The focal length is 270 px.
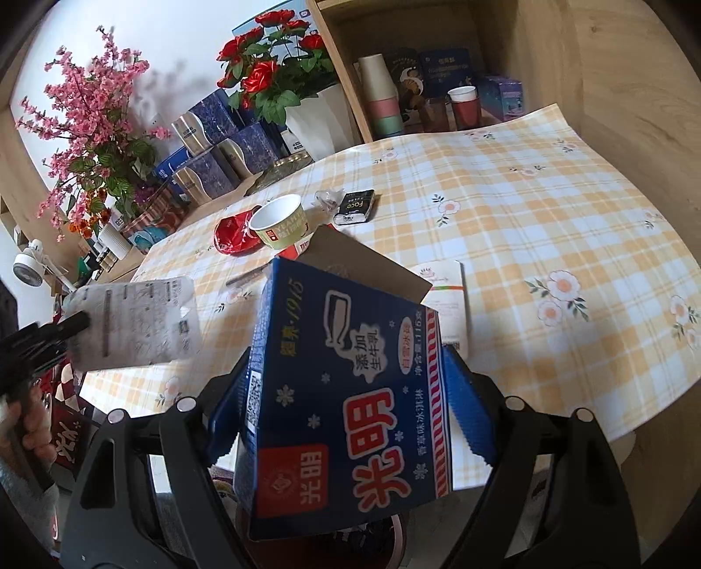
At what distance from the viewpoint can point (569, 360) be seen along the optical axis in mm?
162

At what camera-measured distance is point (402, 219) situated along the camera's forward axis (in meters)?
0.348

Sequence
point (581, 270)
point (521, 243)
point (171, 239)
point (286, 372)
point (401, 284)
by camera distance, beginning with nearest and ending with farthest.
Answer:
point (286, 372), point (401, 284), point (581, 270), point (521, 243), point (171, 239)

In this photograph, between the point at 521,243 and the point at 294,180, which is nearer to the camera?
the point at 521,243

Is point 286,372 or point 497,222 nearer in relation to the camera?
point 286,372

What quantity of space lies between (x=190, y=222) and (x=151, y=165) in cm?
49.1

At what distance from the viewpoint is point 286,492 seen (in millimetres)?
55

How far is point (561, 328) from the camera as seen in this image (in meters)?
0.181

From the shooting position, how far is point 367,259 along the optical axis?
0.369 ft

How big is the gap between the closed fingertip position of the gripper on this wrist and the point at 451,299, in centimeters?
13.9

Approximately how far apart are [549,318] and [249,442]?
24.4cm

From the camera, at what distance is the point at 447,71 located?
57.0 cm

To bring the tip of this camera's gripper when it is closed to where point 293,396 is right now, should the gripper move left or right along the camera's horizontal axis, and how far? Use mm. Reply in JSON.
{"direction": "left", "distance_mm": 17}

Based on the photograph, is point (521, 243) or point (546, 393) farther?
point (521, 243)

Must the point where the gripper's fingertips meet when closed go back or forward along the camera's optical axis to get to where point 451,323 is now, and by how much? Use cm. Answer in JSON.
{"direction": "forward", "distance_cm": 8.9}

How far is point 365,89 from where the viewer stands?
46.7cm

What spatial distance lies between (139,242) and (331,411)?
1.062 meters

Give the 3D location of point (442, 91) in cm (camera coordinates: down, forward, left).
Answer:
(-55.7, 61.7, -26.8)

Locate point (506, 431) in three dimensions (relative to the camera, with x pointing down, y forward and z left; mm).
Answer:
(46, 62, -47)

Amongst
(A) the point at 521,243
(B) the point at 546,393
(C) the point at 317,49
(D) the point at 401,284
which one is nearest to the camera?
(D) the point at 401,284

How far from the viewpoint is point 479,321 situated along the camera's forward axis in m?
0.220

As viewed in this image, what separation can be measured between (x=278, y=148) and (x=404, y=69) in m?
0.460

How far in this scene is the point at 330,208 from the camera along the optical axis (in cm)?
41.0

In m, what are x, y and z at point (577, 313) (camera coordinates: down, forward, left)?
(0.030, 0.182, -0.207)

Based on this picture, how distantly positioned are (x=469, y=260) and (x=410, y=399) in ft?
0.703

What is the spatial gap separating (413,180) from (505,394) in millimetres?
343

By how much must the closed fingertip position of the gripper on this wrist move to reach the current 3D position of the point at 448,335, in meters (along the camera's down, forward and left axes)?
(0.009, 0.082, -0.080)
